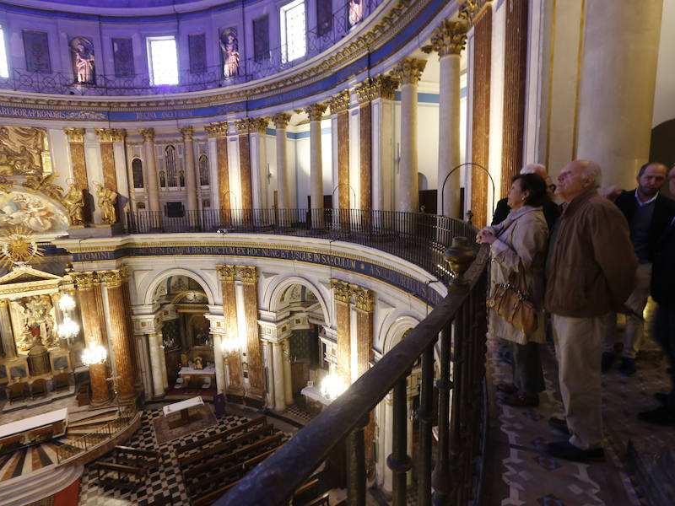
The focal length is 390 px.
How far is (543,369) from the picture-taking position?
3.93 meters

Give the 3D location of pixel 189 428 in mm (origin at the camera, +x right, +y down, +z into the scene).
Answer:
(-5210, 6191, 13860)

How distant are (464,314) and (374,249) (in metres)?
7.39

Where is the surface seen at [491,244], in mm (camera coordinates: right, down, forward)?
(1114, -64, 2839)

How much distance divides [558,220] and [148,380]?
59.1ft

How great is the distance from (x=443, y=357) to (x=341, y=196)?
11866 millimetres

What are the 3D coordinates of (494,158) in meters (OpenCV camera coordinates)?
(2.69, -1.63, 6.74)

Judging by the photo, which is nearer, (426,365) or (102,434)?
(426,365)

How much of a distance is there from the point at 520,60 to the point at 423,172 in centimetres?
1004

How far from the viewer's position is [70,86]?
1647 centimetres

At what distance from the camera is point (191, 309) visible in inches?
742

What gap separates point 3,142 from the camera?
51.4ft

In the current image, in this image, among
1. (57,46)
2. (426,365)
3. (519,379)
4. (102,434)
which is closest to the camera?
(426,365)

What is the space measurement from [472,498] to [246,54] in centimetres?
1718

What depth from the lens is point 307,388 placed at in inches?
544

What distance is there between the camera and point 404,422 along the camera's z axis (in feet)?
3.76

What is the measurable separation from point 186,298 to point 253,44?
11764mm

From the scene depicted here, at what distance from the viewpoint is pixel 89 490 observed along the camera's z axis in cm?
1139

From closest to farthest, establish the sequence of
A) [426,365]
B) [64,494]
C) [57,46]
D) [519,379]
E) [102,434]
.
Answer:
[426,365] → [519,379] → [64,494] → [102,434] → [57,46]

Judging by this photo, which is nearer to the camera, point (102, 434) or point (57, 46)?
point (102, 434)

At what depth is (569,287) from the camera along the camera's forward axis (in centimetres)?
242

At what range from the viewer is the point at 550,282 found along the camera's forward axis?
2.58 m

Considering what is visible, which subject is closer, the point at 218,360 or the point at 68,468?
the point at 68,468
